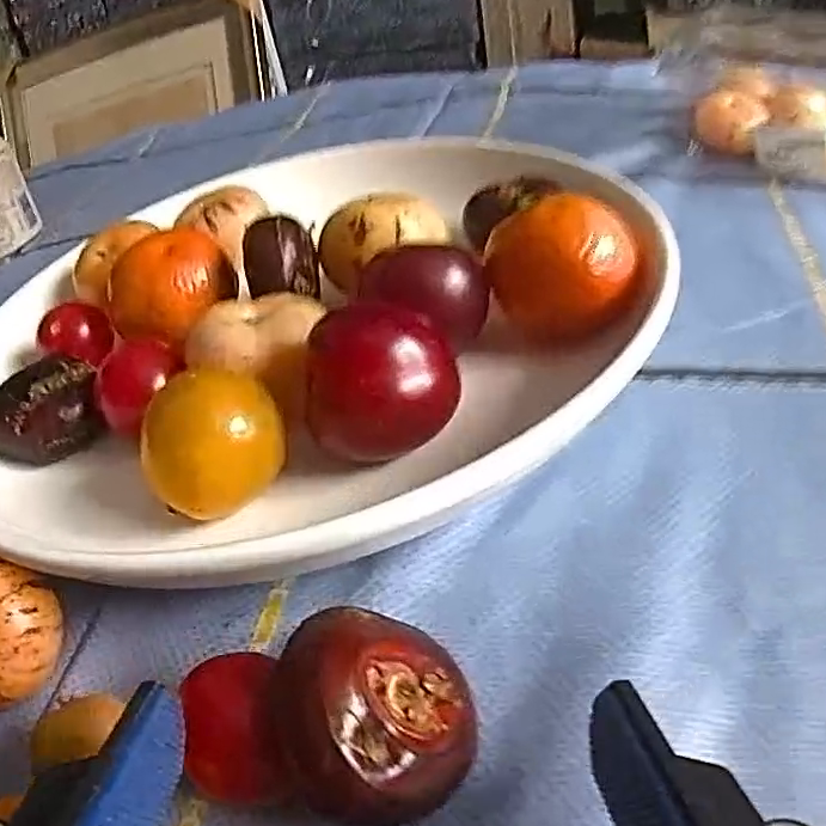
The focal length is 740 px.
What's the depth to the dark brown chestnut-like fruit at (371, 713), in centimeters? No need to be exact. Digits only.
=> 12
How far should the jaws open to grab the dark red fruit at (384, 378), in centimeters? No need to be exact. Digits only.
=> 4
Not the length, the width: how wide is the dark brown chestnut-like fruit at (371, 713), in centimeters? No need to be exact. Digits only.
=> 4
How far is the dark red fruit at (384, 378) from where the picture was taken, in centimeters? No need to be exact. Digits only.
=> 17
